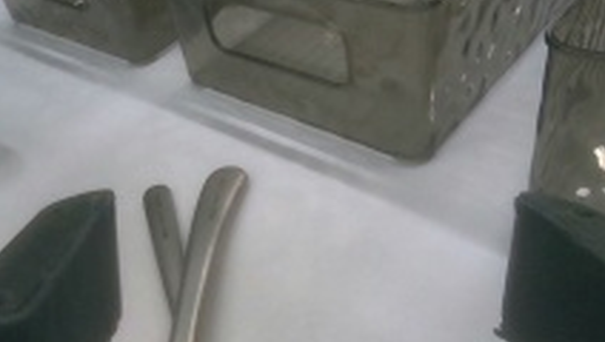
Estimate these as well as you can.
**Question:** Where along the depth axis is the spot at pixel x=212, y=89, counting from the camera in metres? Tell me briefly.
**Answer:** I'd estimate 0.341 metres.

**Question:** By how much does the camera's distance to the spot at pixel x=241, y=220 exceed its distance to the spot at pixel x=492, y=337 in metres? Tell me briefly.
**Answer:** Estimated 0.053 metres.

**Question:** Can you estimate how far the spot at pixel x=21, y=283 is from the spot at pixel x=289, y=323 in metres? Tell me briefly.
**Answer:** Around 0.161 metres, point to point.

